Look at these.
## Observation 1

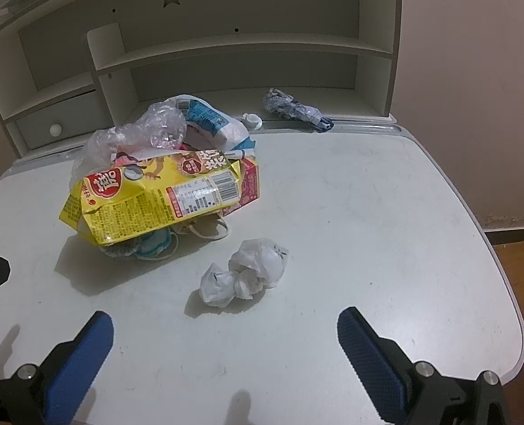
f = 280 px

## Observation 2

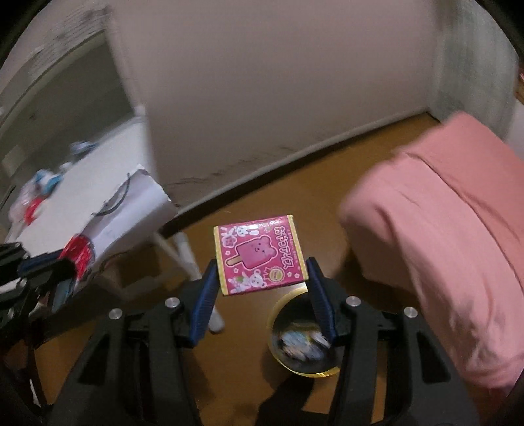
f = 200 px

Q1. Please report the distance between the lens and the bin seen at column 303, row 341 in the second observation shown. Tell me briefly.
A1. About 57.9 cm from the camera.

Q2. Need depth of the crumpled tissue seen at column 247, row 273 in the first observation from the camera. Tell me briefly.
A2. The depth is 18.6 cm.

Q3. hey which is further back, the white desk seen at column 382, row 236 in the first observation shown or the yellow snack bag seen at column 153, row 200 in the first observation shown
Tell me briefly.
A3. My answer is the white desk.

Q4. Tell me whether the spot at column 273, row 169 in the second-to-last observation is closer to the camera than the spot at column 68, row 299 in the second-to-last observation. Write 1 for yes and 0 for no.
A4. 0

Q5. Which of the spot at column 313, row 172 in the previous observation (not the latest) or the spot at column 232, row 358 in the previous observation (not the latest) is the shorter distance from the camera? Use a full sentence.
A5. The spot at column 232, row 358 in the previous observation (not the latest) is nearer.

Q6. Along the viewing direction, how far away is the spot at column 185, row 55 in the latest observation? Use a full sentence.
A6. The camera is 47.2 cm from the spot at column 185, row 55 in the latest observation.

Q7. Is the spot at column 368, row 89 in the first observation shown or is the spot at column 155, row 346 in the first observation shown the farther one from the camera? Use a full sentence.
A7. The spot at column 368, row 89 in the first observation shown is the farther one.

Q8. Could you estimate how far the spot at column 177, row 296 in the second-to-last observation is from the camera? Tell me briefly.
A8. That's 20.4 cm.

